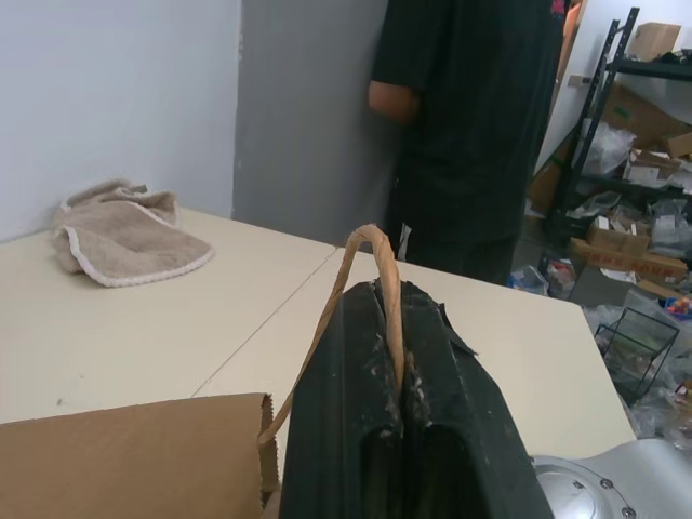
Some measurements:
If you measured straight from the spot at pixel (609, 428) to the spot at pixel (220, 45) with a ruler, what would you get?
1: 61.2 cm 2: 92.7 cm
2
Depth of the spot at pixel (62, 257) from the viewer?
1: 109.7 cm 2: 54.2 cm
2
Which is closer: the spot at pixel (609, 428), the spot at pixel (447, 221)?
1: the spot at pixel (447, 221) 2: the spot at pixel (609, 428)
2
Which of the two, the spot at pixel (91, 207) or the spot at pixel (222, 80), is further from the camera?
1: the spot at pixel (222, 80) 2: the spot at pixel (91, 207)
1
Depth of the spot at pixel (220, 45) from the viewer?
1: 176.8 cm 2: 88.4 cm
2
